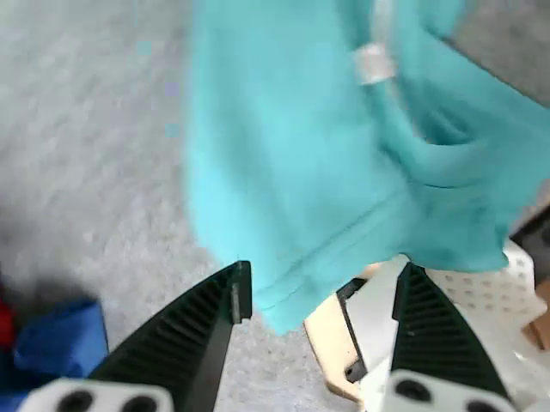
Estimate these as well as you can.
[request] Ignore everything else; how wide is the small label at (375,66), in mm?
[reply] 15 mm.
[request] What is the distance between the camera and the small label at (375,66), in mm?
[reply] 173 mm.
